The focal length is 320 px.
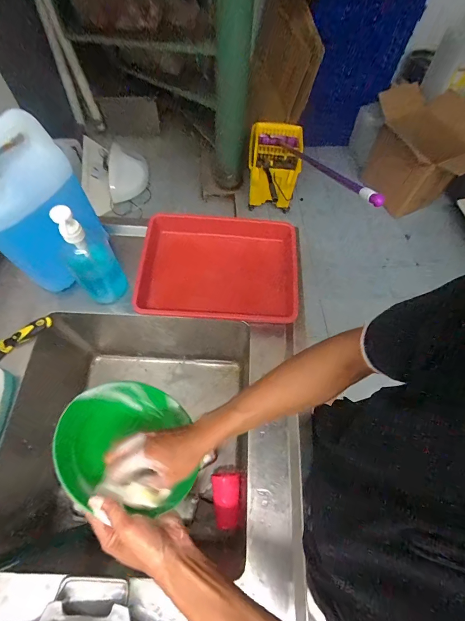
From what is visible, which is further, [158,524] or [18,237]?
[18,237]

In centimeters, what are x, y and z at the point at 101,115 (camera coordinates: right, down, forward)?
(-88.5, -131.5, 214.3)

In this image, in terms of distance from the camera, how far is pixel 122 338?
0.884 metres

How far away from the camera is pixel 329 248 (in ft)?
5.213

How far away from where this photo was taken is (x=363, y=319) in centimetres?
177.4

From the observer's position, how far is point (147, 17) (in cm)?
131.4

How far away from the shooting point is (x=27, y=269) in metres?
0.619

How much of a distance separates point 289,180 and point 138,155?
99.6cm

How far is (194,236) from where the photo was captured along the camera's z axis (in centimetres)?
79.0

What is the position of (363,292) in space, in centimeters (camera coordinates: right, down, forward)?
(70.4, -9.8, 171.4)

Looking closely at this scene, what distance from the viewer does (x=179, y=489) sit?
43.4 centimetres

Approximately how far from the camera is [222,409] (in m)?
0.452

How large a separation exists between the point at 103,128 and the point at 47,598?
2508mm

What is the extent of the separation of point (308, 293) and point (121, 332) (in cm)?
106.8

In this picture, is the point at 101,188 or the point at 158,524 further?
the point at 101,188

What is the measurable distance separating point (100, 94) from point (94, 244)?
181.1 centimetres

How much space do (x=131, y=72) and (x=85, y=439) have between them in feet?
6.196

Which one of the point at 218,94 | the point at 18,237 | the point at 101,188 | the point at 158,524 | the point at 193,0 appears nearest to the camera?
the point at 158,524

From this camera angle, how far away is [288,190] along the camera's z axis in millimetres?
1732

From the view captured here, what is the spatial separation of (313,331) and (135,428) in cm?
131.9

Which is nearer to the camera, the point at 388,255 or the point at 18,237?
the point at 18,237

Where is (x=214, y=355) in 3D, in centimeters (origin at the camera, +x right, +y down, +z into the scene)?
(-5.4, 13.4, 94.4)

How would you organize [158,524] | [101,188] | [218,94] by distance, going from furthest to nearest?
[101,188] → [218,94] → [158,524]
